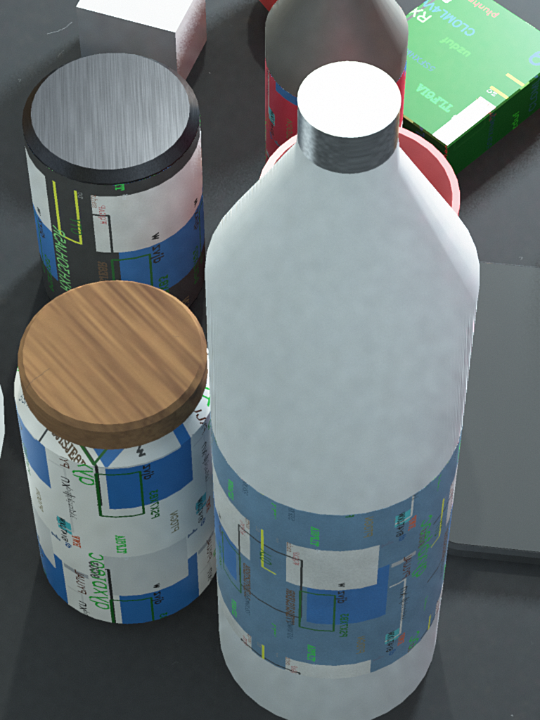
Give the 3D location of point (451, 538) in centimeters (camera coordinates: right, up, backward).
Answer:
(7.5, -7.4, -89.9)

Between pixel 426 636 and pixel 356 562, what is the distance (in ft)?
0.313

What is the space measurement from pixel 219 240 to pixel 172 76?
0.238 metres

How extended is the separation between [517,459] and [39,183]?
0.233 meters

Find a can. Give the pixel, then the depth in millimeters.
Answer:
(117,175), 885 millimeters

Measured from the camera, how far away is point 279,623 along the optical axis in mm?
800

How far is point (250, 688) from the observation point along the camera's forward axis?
2.814ft

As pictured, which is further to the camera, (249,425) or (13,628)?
(13,628)

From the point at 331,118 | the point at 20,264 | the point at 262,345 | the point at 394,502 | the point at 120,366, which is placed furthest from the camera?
the point at 20,264

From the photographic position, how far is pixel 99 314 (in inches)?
31.59

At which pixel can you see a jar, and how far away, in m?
(119,449), 0.785 m

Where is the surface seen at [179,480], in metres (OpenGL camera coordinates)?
(-0.034, -0.045, -0.808)

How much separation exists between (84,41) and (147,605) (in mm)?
316

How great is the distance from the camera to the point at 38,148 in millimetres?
894

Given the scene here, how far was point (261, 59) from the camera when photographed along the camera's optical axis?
1.074 meters

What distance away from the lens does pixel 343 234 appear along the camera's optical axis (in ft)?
2.129

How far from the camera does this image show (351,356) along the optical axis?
2.186 feet

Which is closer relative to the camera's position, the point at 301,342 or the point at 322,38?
the point at 301,342

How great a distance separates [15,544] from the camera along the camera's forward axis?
90.7 centimetres
